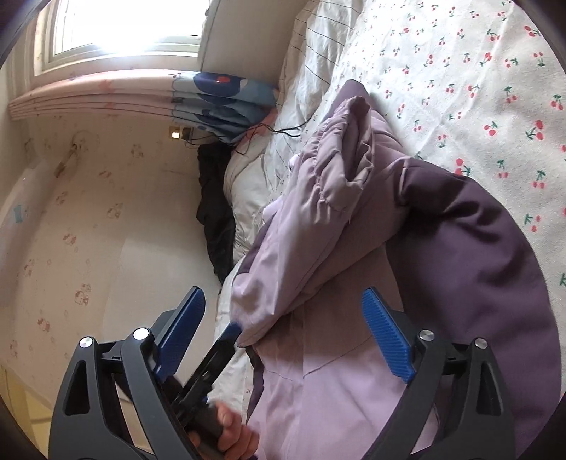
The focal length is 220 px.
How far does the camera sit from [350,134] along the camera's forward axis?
0.135 metres

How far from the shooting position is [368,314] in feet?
0.328

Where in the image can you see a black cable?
(283, 131)

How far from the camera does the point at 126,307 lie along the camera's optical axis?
754 mm

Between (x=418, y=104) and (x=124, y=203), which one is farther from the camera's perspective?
(x=124, y=203)

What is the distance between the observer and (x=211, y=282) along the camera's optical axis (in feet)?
3.154

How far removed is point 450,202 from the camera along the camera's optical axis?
0.092m

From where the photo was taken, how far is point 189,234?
3.450 feet

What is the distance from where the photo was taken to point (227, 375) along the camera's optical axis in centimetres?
45.6

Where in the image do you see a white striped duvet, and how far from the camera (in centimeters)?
(308,71), 46.0 centimeters

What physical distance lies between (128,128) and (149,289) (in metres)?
0.907

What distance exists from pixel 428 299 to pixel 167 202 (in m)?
1.259

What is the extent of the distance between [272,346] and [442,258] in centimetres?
28.4

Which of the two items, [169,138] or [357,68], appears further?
[169,138]

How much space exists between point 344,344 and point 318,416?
0.085m

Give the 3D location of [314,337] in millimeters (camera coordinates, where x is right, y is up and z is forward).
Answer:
(36, -115, 215)

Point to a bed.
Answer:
[478, 64]

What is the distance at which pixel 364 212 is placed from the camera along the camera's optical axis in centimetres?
14.5

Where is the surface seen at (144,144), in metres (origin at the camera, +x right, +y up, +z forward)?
(-0.818, 0.517, 1.031)

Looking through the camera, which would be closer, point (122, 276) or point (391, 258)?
point (391, 258)

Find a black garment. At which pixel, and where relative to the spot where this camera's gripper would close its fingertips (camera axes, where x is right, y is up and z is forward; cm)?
(216, 212), offset (-27.2, 11.4, 74.2)
